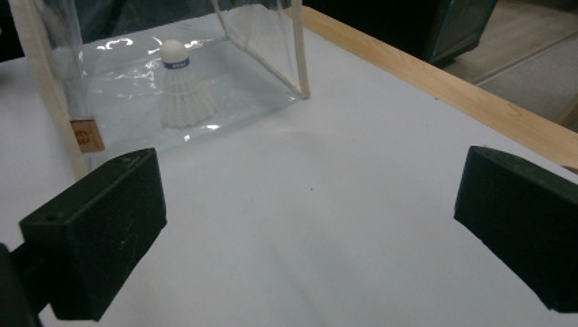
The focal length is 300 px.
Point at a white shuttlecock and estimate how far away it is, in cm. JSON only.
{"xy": [190, 108], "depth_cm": 31.7}
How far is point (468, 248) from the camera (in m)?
0.215
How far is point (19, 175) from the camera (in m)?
0.271
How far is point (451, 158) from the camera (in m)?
0.278
